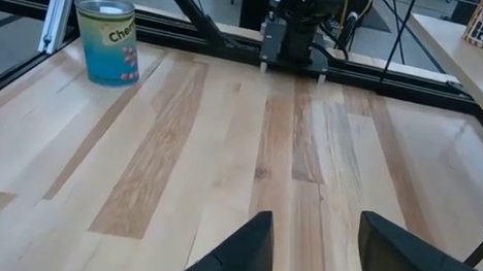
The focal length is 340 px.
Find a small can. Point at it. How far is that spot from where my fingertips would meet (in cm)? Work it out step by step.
Where the fingertips would meet: pixel (319, 227), depth ≈ 10.9 cm
Small can: pixel (105, 13), depth ≈ 40.1 cm
Ahead = object depth − fingertip depth = 40.1 − 10.9 = 29.2 cm
Right of the fingertips ≈ -22.9 cm
Down from the fingertips ≈ -20.7 cm
Total distance = √(ahead² + right² + down²) = √(29.2² + (-22.9)² + (-20.7)²) = 42.5 cm
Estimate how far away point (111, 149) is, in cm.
36.6
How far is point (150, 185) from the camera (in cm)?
34.0
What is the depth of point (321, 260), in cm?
31.5
